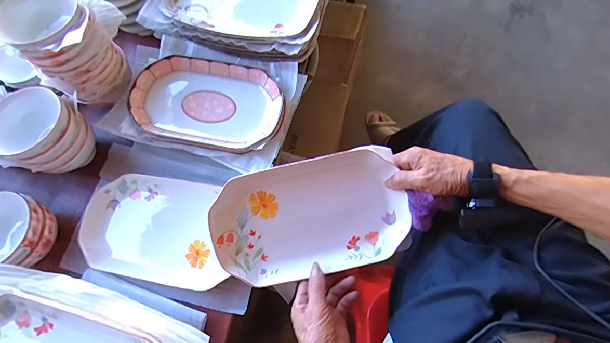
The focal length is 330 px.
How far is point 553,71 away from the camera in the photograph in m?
1.243

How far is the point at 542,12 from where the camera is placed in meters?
1.306

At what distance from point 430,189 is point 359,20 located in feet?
2.230

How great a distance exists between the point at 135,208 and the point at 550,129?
1.342 metres

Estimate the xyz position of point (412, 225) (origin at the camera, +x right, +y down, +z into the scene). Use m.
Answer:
(0.158, 0.080, 0.482)

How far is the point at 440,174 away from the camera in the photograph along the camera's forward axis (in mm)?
434

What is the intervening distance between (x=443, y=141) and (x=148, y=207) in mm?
539

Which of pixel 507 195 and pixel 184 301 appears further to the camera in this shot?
pixel 184 301

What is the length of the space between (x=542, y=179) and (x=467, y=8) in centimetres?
119.4

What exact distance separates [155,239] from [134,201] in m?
0.088

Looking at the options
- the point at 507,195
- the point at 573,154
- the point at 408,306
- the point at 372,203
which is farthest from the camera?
the point at 573,154

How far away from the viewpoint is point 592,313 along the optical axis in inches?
14.88

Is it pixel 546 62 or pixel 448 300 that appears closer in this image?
pixel 448 300

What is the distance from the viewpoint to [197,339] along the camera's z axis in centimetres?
39.3

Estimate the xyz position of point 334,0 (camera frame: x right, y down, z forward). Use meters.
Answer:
(0.090, -0.518, 0.995)

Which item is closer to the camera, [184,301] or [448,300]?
[448,300]

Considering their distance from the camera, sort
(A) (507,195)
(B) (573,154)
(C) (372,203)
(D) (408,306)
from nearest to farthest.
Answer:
(A) (507,195) < (D) (408,306) < (C) (372,203) < (B) (573,154)

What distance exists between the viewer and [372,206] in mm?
514

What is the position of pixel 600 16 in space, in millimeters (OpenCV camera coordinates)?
(1155, -604, 1286)

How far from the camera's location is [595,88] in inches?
47.84

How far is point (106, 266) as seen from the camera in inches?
21.83

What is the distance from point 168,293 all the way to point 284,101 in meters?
0.382

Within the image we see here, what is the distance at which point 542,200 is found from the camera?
0.391 m
